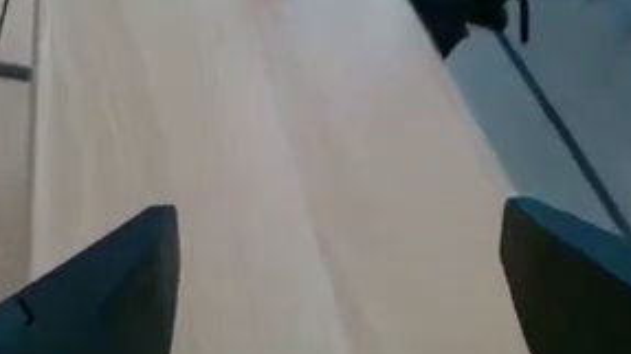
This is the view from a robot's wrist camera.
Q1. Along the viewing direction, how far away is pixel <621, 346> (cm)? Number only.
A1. 8.1

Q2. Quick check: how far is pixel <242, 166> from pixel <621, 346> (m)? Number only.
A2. 0.172

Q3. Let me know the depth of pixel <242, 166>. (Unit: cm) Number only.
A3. 24.1

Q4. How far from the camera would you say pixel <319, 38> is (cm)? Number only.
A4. 32.1

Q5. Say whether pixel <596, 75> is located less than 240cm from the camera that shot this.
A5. no

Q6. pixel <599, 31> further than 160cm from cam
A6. yes

